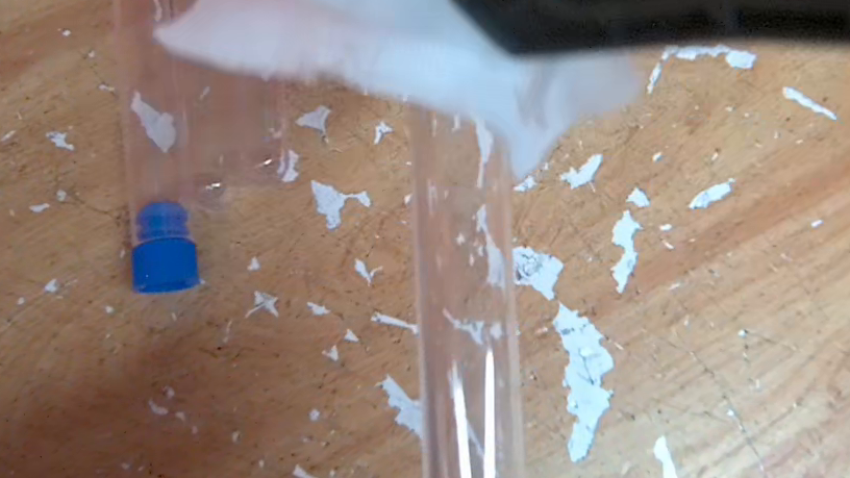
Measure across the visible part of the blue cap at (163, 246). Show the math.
Actual size ~ 2.2 cm
Edge pixels: (160, 201), (167, 292)
Apparent size = sqrt((167 - 160)**2 + (292 - 201)**2) = 91 px
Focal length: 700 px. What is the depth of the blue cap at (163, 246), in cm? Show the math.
Distance from the camera = focal length * actual size / apparent size = 700 * 2.2 / 91 = 16.9 cm
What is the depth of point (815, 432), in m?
0.203
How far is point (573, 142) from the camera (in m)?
0.216
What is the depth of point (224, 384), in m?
0.185
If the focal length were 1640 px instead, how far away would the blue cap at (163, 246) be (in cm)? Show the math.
Distance from the camera = focal length * actual size / apparent size = 1640 * 2.2 / 91 = 39.6 cm
